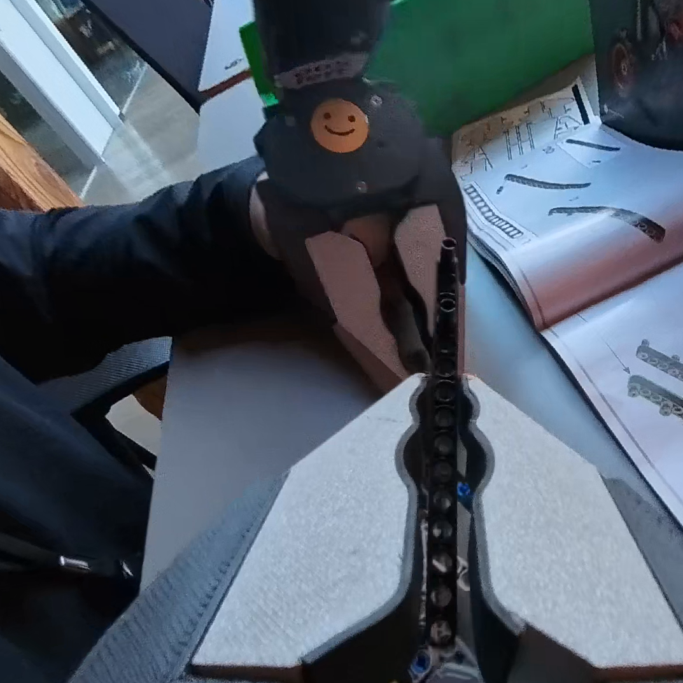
How far is the surface at (85,423) from where the picture was taken in inches? Format: JSON
Answer:
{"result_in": 24.5}
Depth to the surface at (330,473), please. Report lengths in inches. Format: JSON
Answer:
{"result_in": 3.8}
Can you tell how far the surface at (51,657) is from the camera in inches? Format: JSON
Answer:
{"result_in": 11.0}
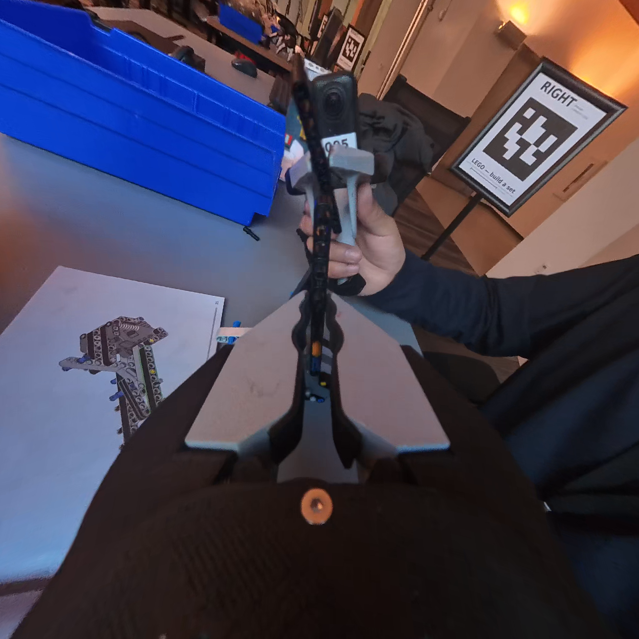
How far is the surface at (73,377) from where the picture was taken in inches? Format: JSON
Answer:
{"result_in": 6.7}
Depth to the surface at (608,13), please. Report lengths in inches. Format: JSON
Answer:
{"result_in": 142.3}
Can you tell how far the surface at (391,633) is from the camera in inches? Format: JSON
Answer:
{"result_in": 1.5}
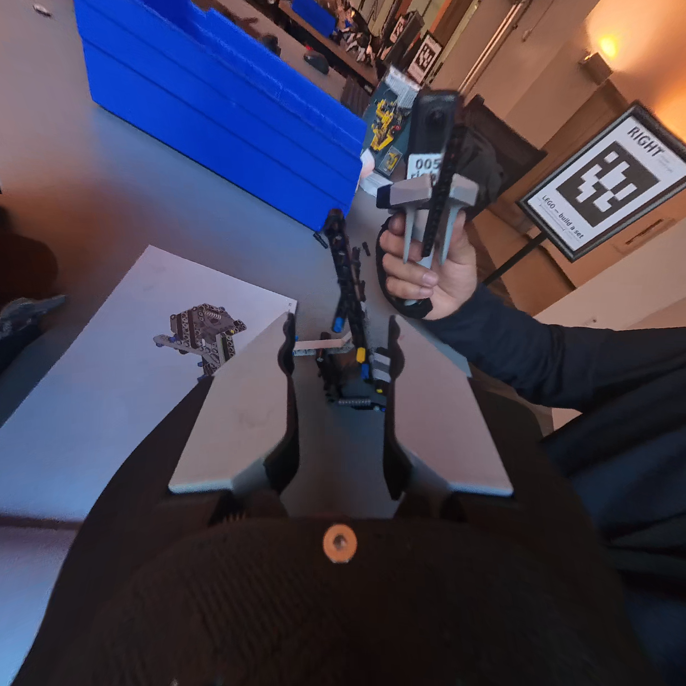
How far is the surface at (581,293) from where the picture was taken in inches? Format: JSON
Answer:
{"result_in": 103.6}
Depth to the surface at (676,493), please. Report lengths in inches. Format: JSON
Answer:
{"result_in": 10.0}
Can you tell how far the surface at (495,422) is from the camera in inches? Format: JSON
Answer:
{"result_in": 3.0}
